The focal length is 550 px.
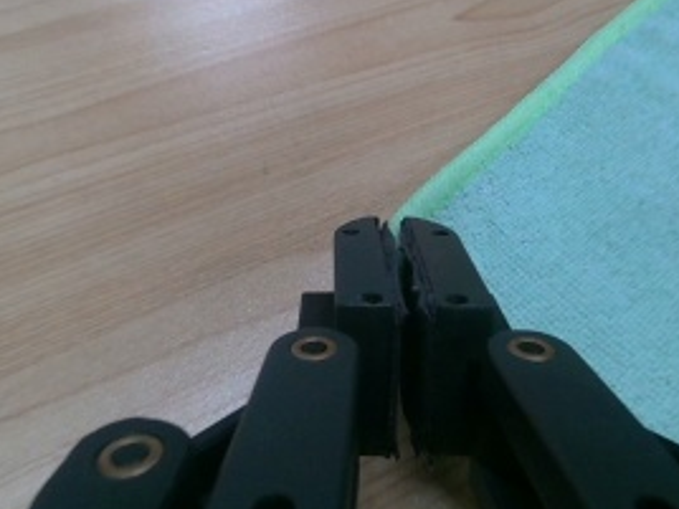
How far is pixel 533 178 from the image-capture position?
0.148m

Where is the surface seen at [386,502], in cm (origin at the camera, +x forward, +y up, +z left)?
(10.7, -4.9, -0.9)

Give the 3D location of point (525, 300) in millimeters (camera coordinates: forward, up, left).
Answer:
(116, -10, -40)

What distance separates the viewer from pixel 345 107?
15.6 cm

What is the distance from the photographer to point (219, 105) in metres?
0.154

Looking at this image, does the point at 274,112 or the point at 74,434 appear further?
the point at 274,112

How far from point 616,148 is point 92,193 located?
0.141m

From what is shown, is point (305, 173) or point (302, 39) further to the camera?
point (302, 39)

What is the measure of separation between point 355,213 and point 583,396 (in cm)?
8.3

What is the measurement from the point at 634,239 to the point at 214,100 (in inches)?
4.66

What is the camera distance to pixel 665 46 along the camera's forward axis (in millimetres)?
177

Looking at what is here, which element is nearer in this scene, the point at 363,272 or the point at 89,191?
the point at 363,272

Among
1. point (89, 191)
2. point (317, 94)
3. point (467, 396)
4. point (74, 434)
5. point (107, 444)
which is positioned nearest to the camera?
point (107, 444)

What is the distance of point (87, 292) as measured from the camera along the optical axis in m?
0.125

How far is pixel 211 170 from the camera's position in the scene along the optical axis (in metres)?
0.143

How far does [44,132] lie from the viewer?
146mm

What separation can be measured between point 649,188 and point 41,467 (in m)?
0.160

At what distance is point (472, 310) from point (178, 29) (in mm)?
133

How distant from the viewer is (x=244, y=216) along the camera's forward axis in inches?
5.39

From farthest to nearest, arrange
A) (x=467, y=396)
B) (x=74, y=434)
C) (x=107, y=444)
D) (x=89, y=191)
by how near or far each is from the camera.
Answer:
(x=89, y=191) > (x=74, y=434) > (x=467, y=396) > (x=107, y=444)

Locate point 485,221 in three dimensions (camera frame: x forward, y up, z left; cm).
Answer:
(13.4, 0.8, -3.6)

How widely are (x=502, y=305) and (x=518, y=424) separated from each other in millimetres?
50

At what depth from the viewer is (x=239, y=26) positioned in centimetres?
16.9
